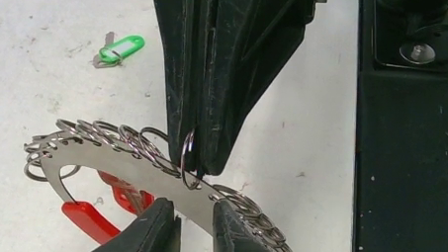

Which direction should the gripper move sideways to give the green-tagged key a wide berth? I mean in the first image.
Right.
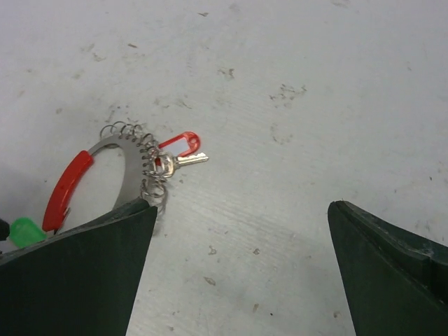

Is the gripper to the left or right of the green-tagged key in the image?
Right.
